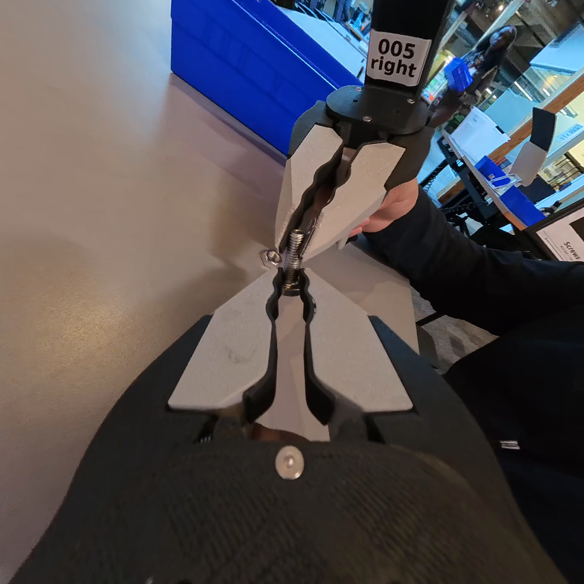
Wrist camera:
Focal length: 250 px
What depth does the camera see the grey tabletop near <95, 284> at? 0.146 m
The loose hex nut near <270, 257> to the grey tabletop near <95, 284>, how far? 0.130 m
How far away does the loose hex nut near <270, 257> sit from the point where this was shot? 0.228 m
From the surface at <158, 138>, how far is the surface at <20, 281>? 0.186 m
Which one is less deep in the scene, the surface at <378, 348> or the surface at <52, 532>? The surface at <52, 532>
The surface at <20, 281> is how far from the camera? 0.128 m
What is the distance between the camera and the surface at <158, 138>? 0.242 m
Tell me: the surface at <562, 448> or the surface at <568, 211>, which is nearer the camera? The surface at <562, 448>
